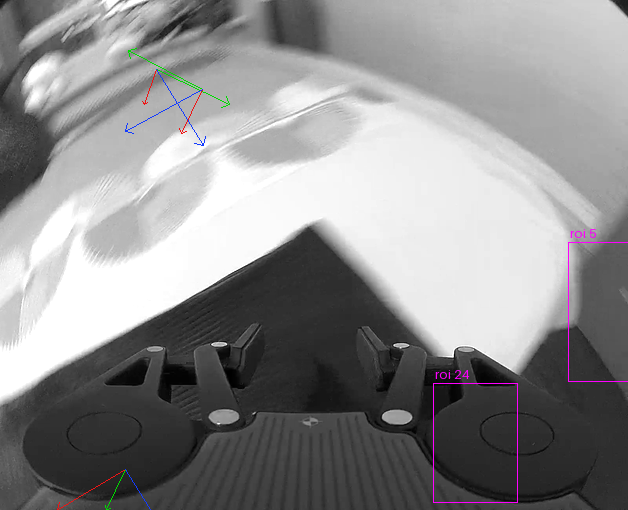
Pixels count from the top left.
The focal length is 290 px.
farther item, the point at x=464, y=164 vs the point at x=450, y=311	The point at x=464, y=164
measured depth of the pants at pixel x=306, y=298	29.2cm
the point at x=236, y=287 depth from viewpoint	30.6cm
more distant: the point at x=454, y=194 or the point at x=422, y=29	The point at x=422, y=29
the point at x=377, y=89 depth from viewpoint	51.3cm
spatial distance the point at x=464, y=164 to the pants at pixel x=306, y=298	30.8cm
